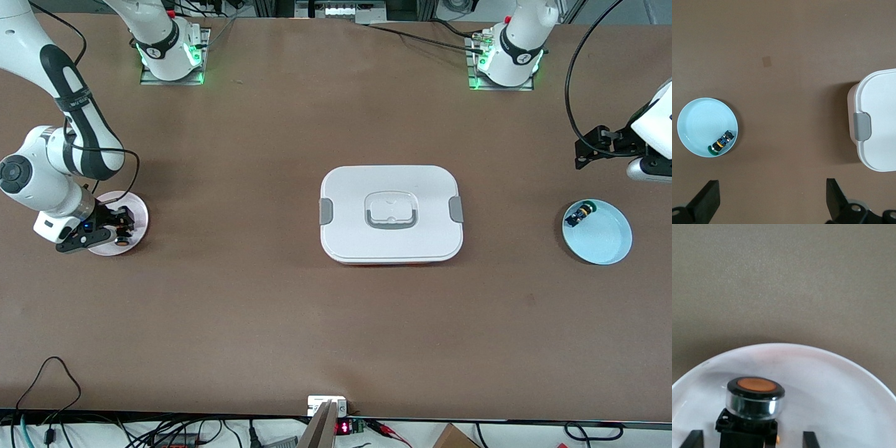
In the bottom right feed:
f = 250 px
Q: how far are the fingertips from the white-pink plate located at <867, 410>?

Something like 7.6 centimetres.

